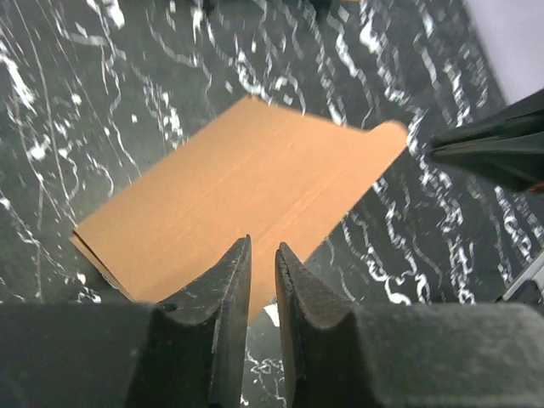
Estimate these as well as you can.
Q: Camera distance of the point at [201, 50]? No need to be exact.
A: 13 inches
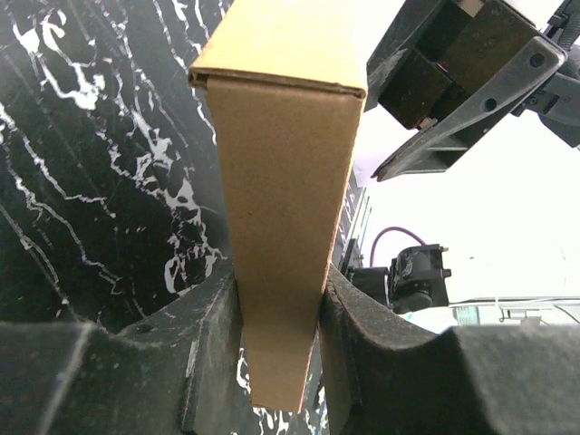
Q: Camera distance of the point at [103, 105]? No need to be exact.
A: 7 inches
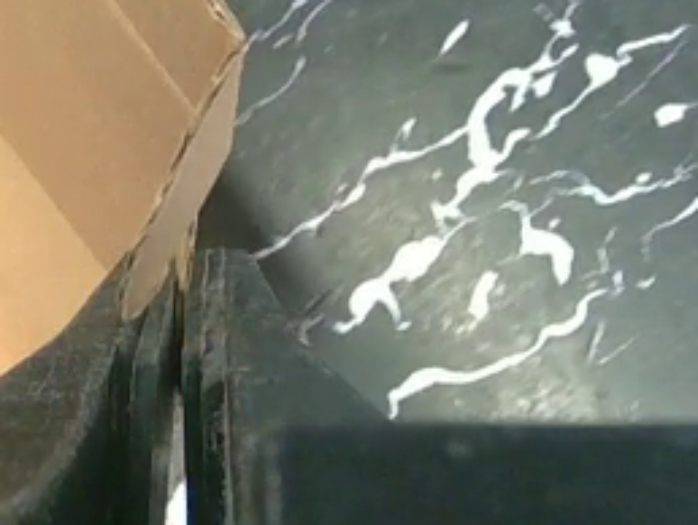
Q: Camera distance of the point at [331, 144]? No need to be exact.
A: 11 inches
